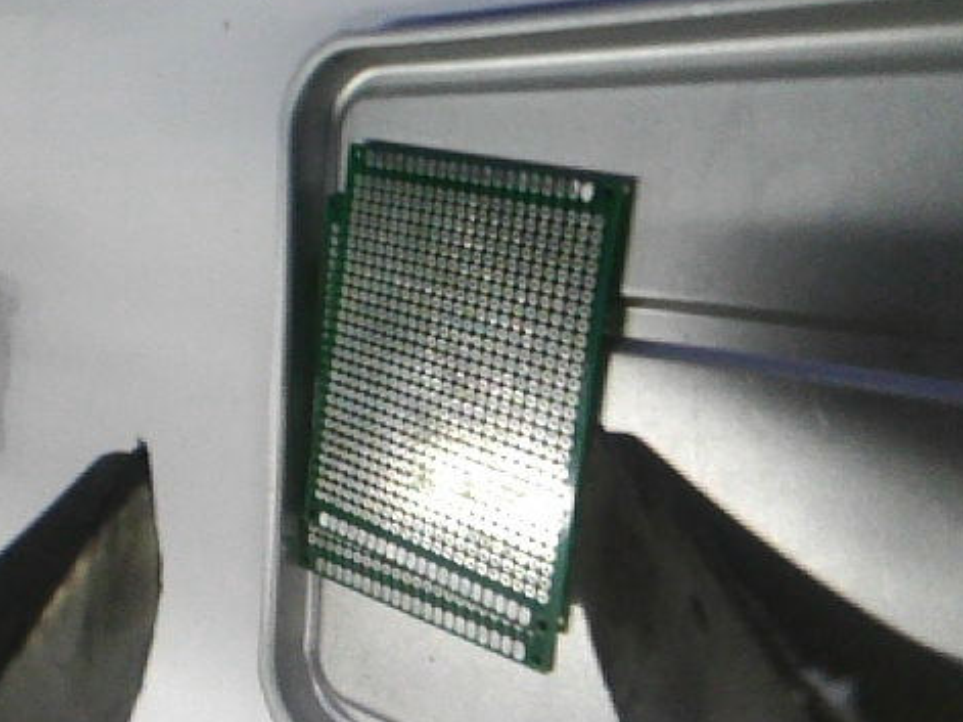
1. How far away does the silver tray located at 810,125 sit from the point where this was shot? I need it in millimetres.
150 mm
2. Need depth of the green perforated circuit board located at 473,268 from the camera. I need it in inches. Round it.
7 in
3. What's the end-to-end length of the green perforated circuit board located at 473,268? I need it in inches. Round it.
4 in
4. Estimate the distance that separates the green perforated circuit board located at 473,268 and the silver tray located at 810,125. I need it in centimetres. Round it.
6 cm
